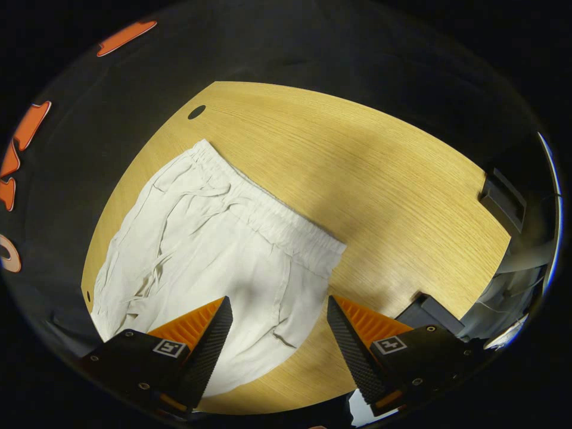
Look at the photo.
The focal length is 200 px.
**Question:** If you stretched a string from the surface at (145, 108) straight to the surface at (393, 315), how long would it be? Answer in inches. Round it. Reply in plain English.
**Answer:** Straight line: 27 inches.

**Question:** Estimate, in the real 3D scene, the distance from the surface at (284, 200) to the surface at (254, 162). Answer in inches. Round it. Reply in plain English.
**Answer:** ~3 inches

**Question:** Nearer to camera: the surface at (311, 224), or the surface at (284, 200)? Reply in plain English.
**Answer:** Going with the surface at (311, 224).

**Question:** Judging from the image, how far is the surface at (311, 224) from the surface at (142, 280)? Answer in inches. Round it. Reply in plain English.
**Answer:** It's about 11 inches.

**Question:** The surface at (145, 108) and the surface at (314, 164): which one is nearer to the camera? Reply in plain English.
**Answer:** That's the surface at (314, 164).

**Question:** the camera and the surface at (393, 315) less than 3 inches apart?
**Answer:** No

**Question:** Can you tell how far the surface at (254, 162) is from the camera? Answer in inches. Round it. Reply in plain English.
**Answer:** 10 inches, roughly.

